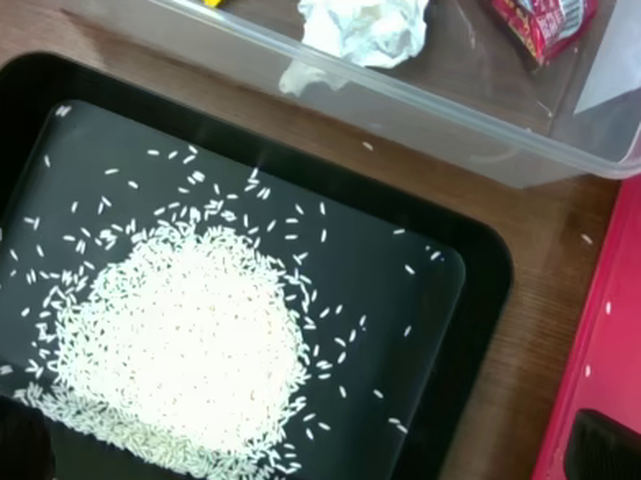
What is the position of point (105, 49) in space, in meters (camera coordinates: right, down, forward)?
(-0.119, -0.106, 0.295)

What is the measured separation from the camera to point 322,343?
28.5 centimetres

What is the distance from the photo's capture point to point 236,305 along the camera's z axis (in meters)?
0.28

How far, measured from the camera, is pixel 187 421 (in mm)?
278

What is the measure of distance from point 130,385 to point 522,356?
8.35 inches

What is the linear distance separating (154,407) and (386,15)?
235 millimetres

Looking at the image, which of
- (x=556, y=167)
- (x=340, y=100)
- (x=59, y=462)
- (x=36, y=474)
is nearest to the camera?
(x=36, y=474)

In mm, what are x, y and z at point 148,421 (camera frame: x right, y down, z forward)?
(-91, 96, 278)

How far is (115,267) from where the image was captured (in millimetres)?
283

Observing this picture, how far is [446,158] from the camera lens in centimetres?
29.3

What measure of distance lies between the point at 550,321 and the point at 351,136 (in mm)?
150

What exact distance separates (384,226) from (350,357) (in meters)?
0.07

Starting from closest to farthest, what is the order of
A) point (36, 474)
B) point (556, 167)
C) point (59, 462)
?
point (36, 474), point (556, 167), point (59, 462)

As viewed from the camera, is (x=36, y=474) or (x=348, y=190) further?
(x=348, y=190)

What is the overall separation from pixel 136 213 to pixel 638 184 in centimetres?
27.8

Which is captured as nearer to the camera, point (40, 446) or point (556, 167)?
point (40, 446)

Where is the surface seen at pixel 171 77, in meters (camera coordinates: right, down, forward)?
(-0.083, -0.090, 0.295)

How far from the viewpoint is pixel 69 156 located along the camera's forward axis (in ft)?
0.94

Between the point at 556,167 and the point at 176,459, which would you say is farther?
the point at 176,459

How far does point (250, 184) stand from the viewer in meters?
0.29

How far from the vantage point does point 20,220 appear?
282 millimetres

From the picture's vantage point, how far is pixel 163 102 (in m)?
0.27

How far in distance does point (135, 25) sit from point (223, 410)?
0.663ft
